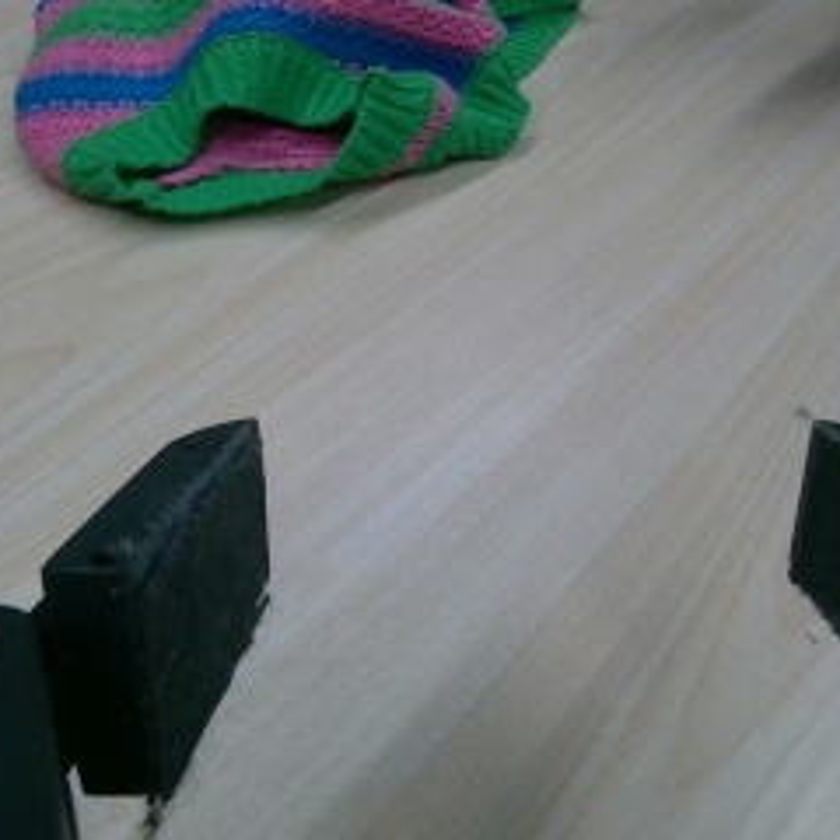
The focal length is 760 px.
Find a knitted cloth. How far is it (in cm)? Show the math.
Position in the image: (204, 106)
Endpoints: (19, 106), (526, 106)
Size in pixels = 526 - 19 = 507 px
True size ≈ 15.6 cm
Depth = focal length * true size / size in pixels = 760 * 15.6 / 507 = 23.4 cm
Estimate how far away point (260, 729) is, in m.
0.134
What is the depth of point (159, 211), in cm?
22.2
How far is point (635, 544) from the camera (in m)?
0.162
